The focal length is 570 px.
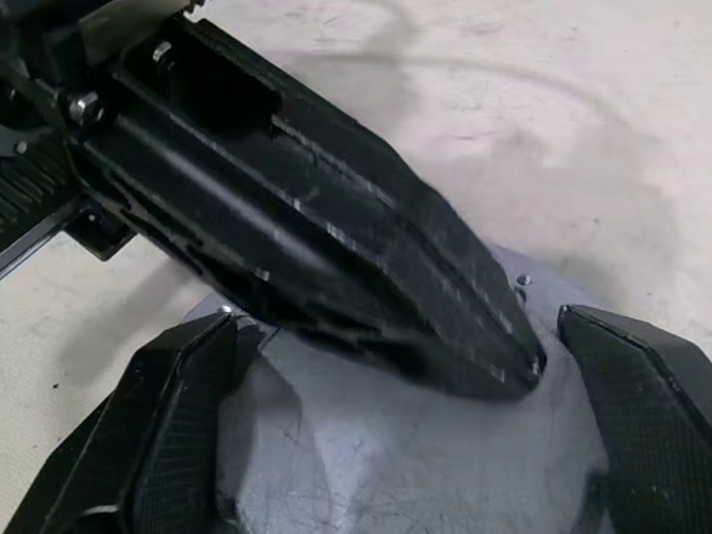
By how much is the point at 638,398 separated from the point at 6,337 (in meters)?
0.151

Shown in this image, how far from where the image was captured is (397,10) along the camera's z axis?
23.1cm

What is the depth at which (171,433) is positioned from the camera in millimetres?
68

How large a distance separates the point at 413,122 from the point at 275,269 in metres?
0.131

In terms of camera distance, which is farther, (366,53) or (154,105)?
(366,53)

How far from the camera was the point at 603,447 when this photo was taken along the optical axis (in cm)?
8.5

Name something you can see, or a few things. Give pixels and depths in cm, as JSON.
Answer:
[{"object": "round grey metal disc", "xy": [411, 513], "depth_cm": 8.0}]

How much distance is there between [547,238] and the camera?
0.163 meters

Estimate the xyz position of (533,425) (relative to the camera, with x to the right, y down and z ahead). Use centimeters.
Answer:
(2.7, 2.4, 8.6)

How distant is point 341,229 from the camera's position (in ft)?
0.243

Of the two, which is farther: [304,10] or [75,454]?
[304,10]

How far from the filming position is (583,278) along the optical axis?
15.3 cm

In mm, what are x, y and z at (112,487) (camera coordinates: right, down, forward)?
(-26, 24, 60)

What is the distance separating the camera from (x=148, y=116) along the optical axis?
0.080 metres

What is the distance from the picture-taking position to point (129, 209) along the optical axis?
85 millimetres

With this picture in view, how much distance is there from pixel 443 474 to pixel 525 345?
0.023m

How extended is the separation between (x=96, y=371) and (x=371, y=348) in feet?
0.303

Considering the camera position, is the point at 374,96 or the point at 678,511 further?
the point at 374,96
